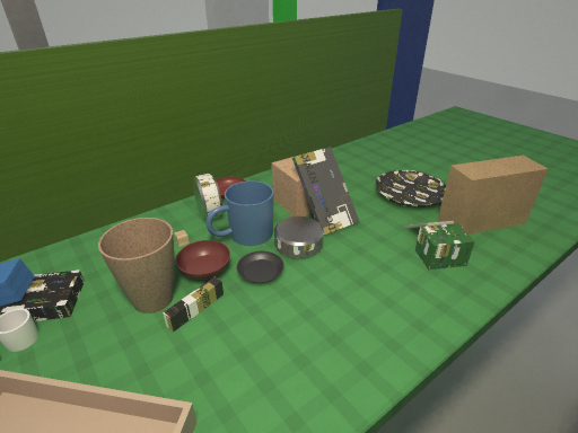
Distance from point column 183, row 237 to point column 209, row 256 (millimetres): 66 millimetres
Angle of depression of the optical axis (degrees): 34°
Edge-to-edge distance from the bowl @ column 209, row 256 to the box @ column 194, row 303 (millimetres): 11 millimetres
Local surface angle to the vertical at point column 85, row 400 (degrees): 1°
